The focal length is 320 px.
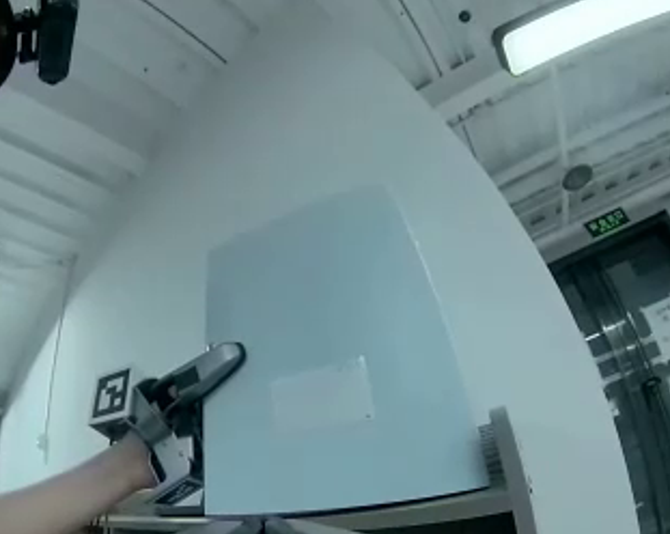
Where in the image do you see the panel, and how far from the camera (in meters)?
(335, 358), 0.298 meters

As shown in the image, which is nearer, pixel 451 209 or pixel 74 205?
pixel 451 209

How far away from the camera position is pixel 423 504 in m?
0.192

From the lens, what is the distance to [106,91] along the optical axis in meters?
1.232

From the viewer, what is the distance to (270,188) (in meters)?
0.697

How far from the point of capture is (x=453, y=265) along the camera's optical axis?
1.320 feet

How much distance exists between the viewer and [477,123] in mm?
1805

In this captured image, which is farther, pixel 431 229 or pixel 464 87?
pixel 464 87

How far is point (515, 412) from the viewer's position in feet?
0.939

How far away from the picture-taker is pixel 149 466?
0.835 feet

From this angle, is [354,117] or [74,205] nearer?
[354,117]

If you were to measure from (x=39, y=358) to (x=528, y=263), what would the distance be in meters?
2.652

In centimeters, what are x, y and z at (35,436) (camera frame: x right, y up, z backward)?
(-173.1, -87.9, -120.8)

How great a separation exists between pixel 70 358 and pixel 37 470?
2.338 feet

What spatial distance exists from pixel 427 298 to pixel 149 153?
1526 millimetres

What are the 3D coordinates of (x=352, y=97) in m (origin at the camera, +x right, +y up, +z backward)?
(0.042, 0.349, -0.681)

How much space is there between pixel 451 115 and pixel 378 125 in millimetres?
1214

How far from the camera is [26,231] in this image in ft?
5.076
